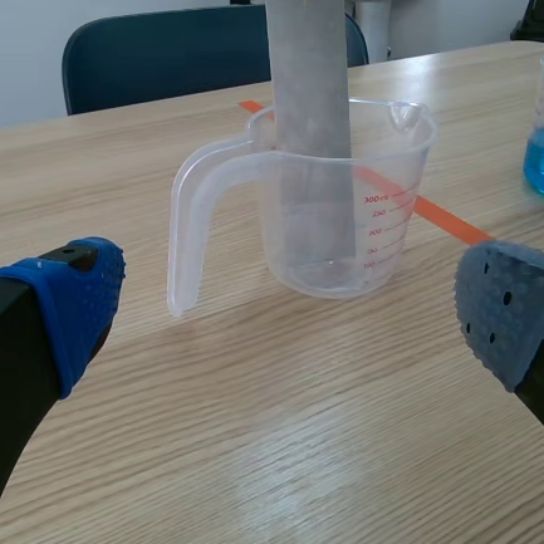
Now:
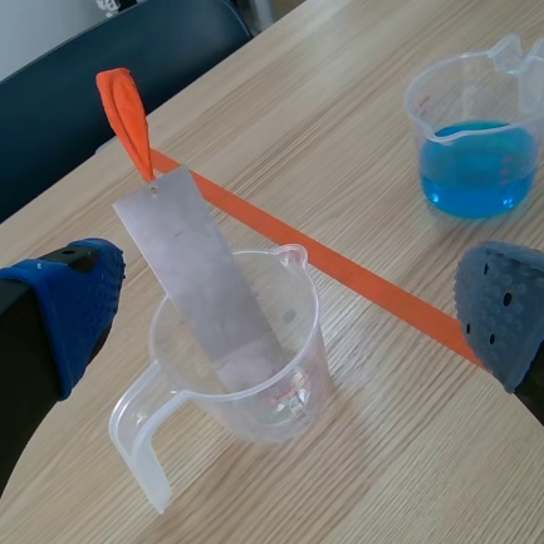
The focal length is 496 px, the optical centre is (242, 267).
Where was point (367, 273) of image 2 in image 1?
[450, 215]
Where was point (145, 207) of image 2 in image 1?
[291, 7]
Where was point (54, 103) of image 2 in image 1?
[175, 49]
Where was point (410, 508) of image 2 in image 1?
[464, 387]
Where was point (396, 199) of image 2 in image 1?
[491, 177]
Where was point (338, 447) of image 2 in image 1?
[390, 324]
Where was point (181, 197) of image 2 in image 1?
[326, 16]
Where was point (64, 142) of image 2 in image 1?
[169, 84]
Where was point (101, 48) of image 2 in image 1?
[234, 23]
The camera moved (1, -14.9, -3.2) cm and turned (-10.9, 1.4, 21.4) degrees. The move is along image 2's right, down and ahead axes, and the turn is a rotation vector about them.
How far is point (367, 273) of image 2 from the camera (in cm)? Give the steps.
Match in image 1: (450, 215)
Lens distortion: small
Corrected for the turn = (450, 215) rotated by (10.9, -1.4, -21.4) degrees = (394, 45)
Parallax in y = 45 - 273 = -228 px
Pixels from centre = 45 - 267 = -222 px
Depth = (focal length * move down - pixels from centre * move ahead) / parallax = (496 * (-14.9) - (-222) * (-3.2)) / (-228) = (-7390.4 - 710.4) / (-228) = -8100.8 / (-228) = 35.5 cm
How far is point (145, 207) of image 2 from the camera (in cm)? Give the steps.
Match in image 1: (291, 7)
Lens distortion: small
Corrected for the turn = (291, 7) rotated by (10.9, -1.4, -21.4) degrees = (154, -124)
Parallax in y = -124 - 207 = -331 px
Pixels from centre = -124 - 267 = -391 px
Depth = (focal length * move down - pixels from centre * move ahead) / parallax = (496 * (-14.9) - (-391) * (-3.2)) / (-331) = (-7390.4 - 1251.2) / (-331) = -8641.6 / (-331) = 26.1 cm
